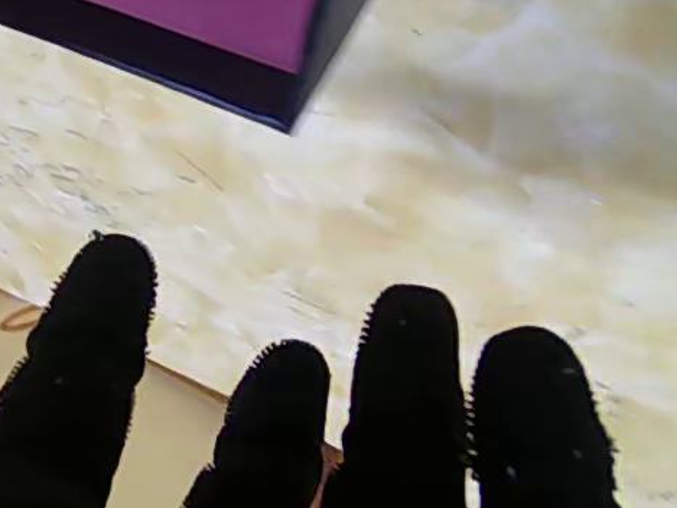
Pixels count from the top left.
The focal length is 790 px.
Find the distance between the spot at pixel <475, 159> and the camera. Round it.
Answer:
About 24cm.
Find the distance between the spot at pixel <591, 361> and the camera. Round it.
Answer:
About 28cm.
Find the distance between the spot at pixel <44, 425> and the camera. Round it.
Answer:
About 11cm.
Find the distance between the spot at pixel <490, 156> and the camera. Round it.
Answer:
About 24cm.
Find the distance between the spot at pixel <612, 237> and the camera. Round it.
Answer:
About 25cm.
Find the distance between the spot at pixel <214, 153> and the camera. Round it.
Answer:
About 27cm.
